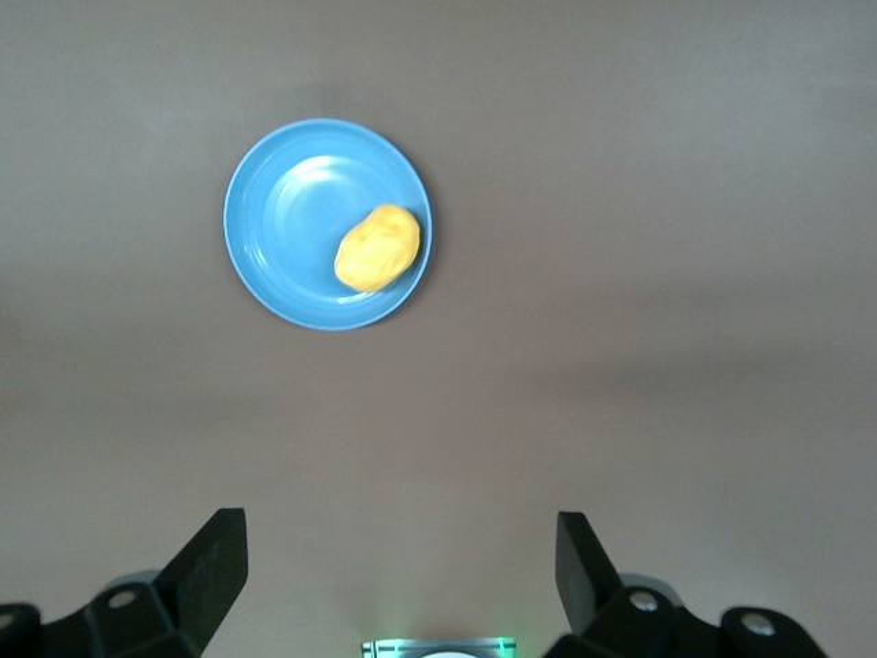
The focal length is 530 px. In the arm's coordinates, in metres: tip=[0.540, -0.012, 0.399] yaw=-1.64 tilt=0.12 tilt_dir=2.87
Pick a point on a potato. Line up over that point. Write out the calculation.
Potato: at (378, 247)
Where the gripper would land: (436, 301)
Error right in the image ≈ -0.050 m
Error up in the image ≈ 0.061 m
Image right, in the arm's axes = (cos(yaw), sin(yaw)) = (cos(-1.64), sin(-1.64)) = (-0.069, -0.998)
Image up, in the arm's axes = (-sin(yaw), cos(yaw)) = (0.998, -0.069)
Move = error right × image right + error up × image up = -0.050 × (-0.069, -0.998) + 0.061 × (0.998, -0.069) = (0.064, 0.046) m
Goal = tip + move = (0.540, -0.012) + (0.064, 0.046) = (0.604, 0.034) m
Distance to move = √(0.064² + 0.046²) = 0.079 m
Lined up before moving (within 0.02 m)? 0.079 ≥ 0.02, so no
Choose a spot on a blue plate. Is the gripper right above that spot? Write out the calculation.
Blue plate: at (315, 177)
Where the gripper would land: (436, 301)
Error right in the image ≈ -0.114 m
Error up in the image ≈ 0.125 m
Image right, in the arm's axes = (cos(yaw), sin(yaw)) = (cos(-1.64), sin(-1.64)) = (-0.069, -0.998)
Image up, in the arm's axes = (-sin(yaw), cos(yaw)) = (0.998, -0.069)
Move = error right × image right + error up × image up = -0.114 × (-0.069, -0.998) + 0.125 × (0.998, -0.069) = (0.133, 0.105) m
Goal = tip + move = (0.540, -0.012) + (0.133, 0.105) = (0.673, 0.093) m
Distance to move = √(0.133² + 0.105²) = 0.169 m
Lined up (within 0.02 m)? 0.169 ≥ 0.02, so no
